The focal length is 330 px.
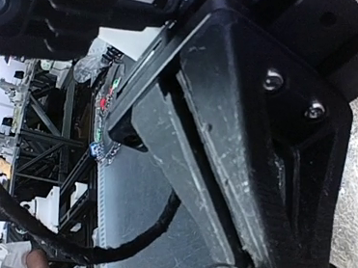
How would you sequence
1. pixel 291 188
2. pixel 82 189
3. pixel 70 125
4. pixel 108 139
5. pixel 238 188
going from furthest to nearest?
1. pixel 70 125
2. pixel 82 189
3. pixel 108 139
4. pixel 291 188
5. pixel 238 188

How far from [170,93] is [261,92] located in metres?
0.027

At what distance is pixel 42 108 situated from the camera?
342.2cm

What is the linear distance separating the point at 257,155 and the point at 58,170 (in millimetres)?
3443

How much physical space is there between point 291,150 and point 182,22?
2.20 inches

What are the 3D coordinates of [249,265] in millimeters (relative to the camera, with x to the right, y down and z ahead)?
(17, 32, 74)

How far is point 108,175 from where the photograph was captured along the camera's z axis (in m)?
0.700

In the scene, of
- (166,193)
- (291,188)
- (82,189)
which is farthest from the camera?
(82,189)

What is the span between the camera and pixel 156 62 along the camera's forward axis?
10.6 cm

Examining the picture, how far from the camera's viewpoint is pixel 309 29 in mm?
97

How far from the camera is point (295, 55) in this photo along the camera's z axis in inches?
3.85

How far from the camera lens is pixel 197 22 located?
0.298ft

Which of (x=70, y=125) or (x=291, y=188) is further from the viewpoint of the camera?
(x=70, y=125)

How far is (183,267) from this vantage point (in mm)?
407

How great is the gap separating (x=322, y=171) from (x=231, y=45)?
48 millimetres

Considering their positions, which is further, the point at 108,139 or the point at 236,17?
the point at 108,139

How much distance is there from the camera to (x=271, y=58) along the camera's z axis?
0.288 ft

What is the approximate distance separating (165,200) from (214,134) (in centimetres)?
41.4

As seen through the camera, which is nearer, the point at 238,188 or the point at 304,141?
the point at 238,188

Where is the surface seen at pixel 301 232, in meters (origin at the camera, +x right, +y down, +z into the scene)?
(0.033, 0.027, 0.083)

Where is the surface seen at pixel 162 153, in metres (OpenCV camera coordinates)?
(-0.005, 0.006, 0.097)

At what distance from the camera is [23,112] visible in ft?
10.520

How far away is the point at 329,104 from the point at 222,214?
53mm
